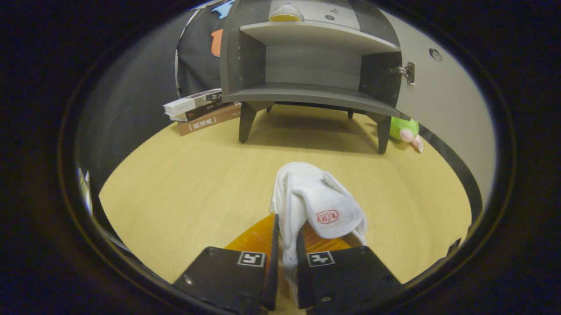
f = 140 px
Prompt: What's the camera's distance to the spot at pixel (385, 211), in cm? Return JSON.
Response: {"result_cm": 18.0}

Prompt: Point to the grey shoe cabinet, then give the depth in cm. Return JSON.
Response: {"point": [306, 94], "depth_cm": 24.6}

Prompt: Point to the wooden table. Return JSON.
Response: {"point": [183, 184]}

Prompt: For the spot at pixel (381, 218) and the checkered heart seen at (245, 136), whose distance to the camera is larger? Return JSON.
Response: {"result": null}

